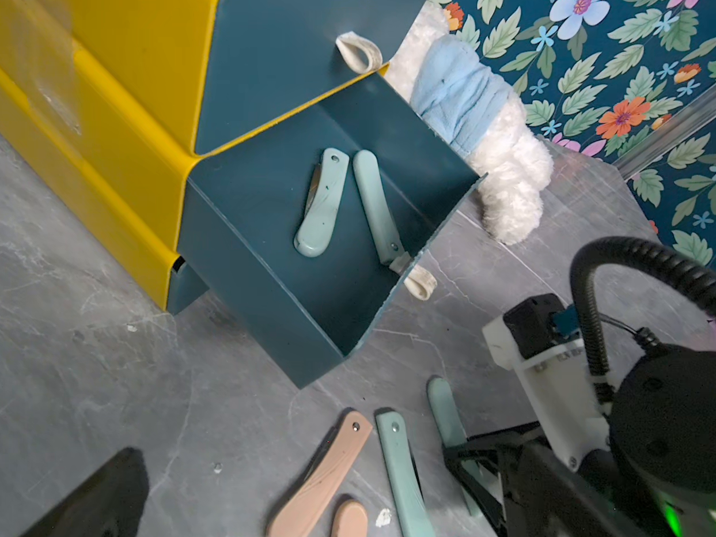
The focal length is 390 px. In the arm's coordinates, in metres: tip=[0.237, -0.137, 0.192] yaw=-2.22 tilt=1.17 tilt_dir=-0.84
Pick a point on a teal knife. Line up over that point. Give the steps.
Teal knife: at (418, 532)
Where the gripper would land: (211, 524)
Error right in the picture ≈ 0.138 m
Error up in the picture ≈ 0.000 m
Picture right, in the arm's axes = (cos(yaw), sin(yaw)) = (cos(-2.22), sin(-2.22)) = (-0.605, -0.797)
Picture up, in the arm's axes = (-sin(yaw), cos(yaw)) = (0.797, -0.605)
Move = error right * picture right + error up * picture up = 0.138 * (-0.605, -0.797) + 0.000 * (0.797, -0.605) = (-0.083, -0.110) m
Goal = tip + move = (0.237, -0.137) + (-0.083, -0.110) = (0.154, -0.247) m
Distance to move = sqrt((-0.083)^2 + (-0.110)^2) = 0.138 m
Lined up already (within 0.02 m)? 0.138 >= 0.02, so no
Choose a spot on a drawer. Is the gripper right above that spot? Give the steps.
Drawer: at (364, 117)
Where the gripper would land: (211, 524)
Error right in the picture ≈ 0.050 m
Error up in the picture ≈ 0.249 m
Picture right, in the arm's axes = (cos(yaw), sin(yaw)) = (cos(-2.22), sin(-2.22)) = (-0.605, -0.797)
Picture up, in the arm's axes = (-sin(yaw), cos(yaw)) = (0.797, -0.605)
Move = error right * picture right + error up * picture up = 0.050 * (-0.605, -0.797) + 0.249 * (0.797, -0.605) = (0.168, -0.190) m
Goal = tip + move = (0.237, -0.137) + (0.168, -0.190) = (0.405, -0.327) m
Distance to move = sqrt(0.168^2 + (-0.190)^2) = 0.254 m
Lined up (within 0.02 m)? 0.254 >= 0.02, so no
